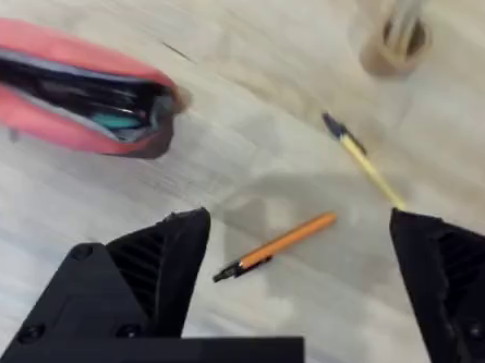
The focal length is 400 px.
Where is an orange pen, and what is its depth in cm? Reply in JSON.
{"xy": [320, 222], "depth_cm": 42.5}
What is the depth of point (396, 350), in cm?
44.5
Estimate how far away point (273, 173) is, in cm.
42.6
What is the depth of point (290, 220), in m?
0.429
